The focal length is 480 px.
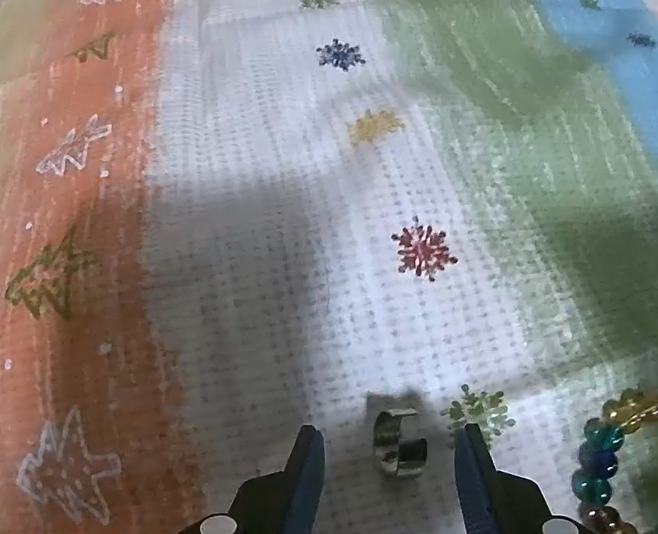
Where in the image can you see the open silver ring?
(399,445)

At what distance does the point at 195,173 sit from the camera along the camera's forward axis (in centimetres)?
17.9

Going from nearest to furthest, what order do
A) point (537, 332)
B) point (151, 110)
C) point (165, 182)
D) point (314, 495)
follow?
point (314, 495), point (537, 332), point (165, 182), point (151, 110)

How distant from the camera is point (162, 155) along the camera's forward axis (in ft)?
0.61

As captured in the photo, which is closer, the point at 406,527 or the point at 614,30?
the point at 406,527

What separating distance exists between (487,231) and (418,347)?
5.3cm

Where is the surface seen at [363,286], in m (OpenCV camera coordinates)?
(0.011, 0.006, 0.156)

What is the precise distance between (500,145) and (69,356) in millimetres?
184

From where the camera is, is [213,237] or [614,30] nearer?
[213,237]

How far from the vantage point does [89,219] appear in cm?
17.1

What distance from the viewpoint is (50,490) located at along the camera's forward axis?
0.407ft

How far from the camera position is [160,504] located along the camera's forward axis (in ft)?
0.40

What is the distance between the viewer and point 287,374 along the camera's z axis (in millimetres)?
142

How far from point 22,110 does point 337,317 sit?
0.678 ft

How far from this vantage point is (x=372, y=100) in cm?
19.9

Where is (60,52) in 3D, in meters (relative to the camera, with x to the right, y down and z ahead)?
(-0.163, -0.131, 0.233)

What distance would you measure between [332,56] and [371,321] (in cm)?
13.6

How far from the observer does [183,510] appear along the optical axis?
12.2 centimetres
